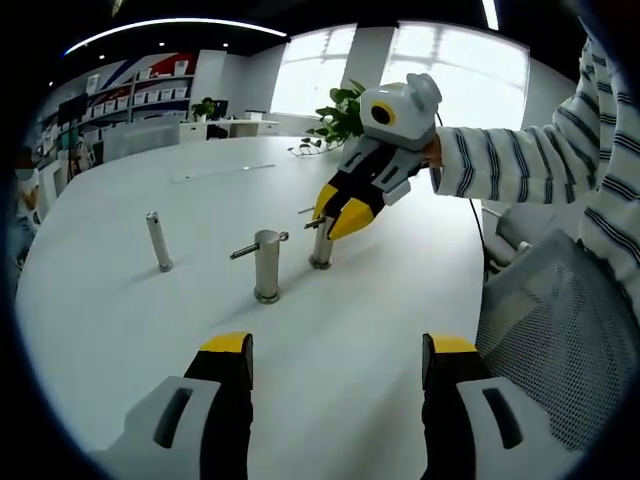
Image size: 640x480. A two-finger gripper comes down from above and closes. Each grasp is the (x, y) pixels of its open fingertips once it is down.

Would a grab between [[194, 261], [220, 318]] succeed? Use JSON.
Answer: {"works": false, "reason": "misses"}

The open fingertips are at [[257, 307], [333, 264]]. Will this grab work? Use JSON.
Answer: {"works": false, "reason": "misses"}

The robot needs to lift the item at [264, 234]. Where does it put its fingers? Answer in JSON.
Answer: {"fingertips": [[227, 259], [302, 281]]}

